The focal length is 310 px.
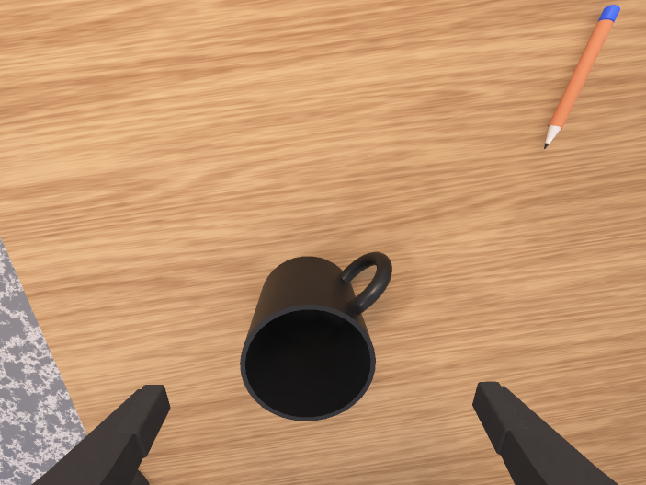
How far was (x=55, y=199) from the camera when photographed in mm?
234

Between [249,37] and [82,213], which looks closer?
[249,37]

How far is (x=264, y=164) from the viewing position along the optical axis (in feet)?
0.773

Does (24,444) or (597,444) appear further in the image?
(24,444)

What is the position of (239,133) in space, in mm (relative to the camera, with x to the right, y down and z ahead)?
(-62, -79, 229)

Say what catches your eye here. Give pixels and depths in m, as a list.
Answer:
- mug (312,343): 0.269 m
- pen (582,71): 0.222 m

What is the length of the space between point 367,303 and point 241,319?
0.131m

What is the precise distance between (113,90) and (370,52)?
0.597 feet

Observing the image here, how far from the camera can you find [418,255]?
10.31 inches

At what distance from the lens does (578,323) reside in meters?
0.288

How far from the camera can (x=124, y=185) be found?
23.4 cm

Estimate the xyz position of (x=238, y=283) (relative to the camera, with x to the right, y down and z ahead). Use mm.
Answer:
(-71, 35, 260)

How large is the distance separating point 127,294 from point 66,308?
52 millimetres

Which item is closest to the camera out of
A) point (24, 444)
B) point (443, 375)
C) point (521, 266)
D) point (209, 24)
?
point (209, 24)

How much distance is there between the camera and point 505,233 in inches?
10.26

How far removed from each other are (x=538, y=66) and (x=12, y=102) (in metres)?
0.374

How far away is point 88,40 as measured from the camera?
0.683 ft

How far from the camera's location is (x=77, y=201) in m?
0.235
